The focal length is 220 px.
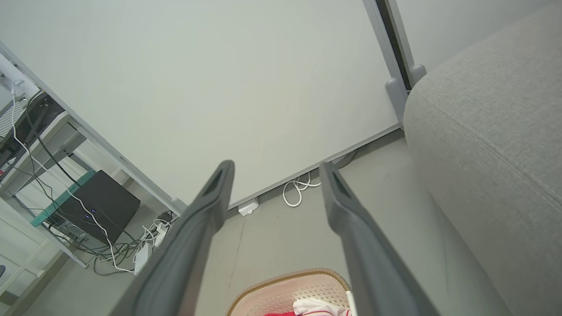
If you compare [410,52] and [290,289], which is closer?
[290,289]

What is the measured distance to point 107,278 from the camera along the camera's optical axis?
1292 mm

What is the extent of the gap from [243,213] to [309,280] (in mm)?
576

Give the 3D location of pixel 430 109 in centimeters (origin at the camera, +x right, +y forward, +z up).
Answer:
(23.9, 34.4, 7.8)

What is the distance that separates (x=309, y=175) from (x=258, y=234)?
316 mm

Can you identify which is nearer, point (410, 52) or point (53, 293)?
point (410, 52)

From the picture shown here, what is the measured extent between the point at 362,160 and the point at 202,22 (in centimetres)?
69.6

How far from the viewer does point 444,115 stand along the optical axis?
1.015 feet

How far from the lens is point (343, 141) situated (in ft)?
2.591

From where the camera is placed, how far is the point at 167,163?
2.775ft

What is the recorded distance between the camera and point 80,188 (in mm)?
1679

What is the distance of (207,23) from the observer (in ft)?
1.916

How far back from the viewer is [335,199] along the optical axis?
0.081m

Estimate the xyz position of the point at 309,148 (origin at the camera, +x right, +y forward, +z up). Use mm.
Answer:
(102, 805, 36)

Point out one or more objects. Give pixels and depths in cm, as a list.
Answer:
- seat [493, 140]: 23.2 cm
- basket [285, 282]: 47.4 cm

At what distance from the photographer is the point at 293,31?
1.954 feet

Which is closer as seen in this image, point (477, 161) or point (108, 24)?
point (477, 161)

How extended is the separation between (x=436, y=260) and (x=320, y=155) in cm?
46.6
